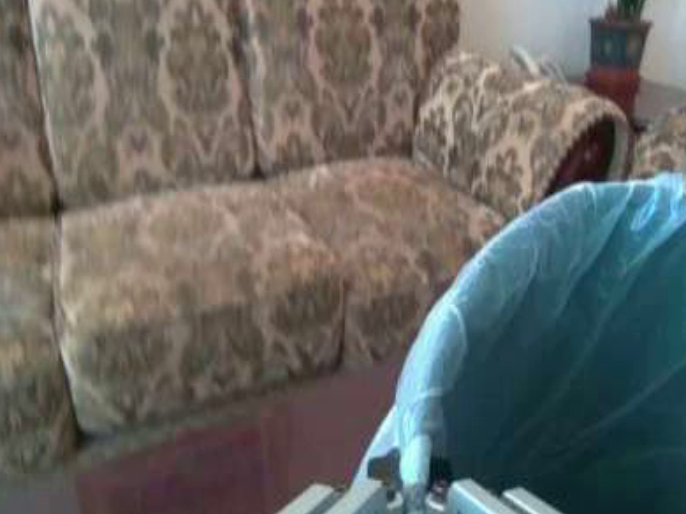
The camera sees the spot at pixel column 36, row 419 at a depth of 107 centimetres.
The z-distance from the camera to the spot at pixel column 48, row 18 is 151 centimetres.
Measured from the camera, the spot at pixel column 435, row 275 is 135 centimetres away.
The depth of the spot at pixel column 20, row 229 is 145 centimetres.
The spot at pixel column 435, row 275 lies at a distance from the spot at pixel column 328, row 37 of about 72 centimetres.
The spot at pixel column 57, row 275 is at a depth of 126 centimetres.
